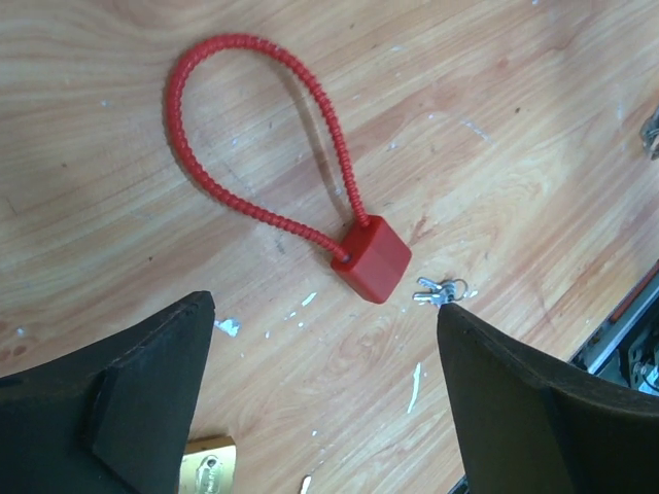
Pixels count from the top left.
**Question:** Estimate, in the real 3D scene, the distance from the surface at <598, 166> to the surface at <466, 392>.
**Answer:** 30.0 centimeters

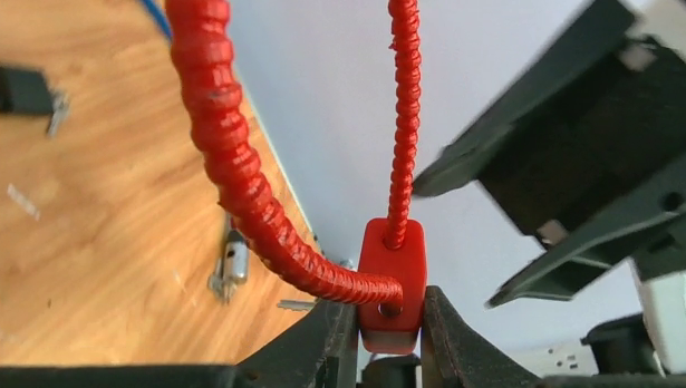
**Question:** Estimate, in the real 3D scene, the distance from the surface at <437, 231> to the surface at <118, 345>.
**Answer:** 54.4 centimeters

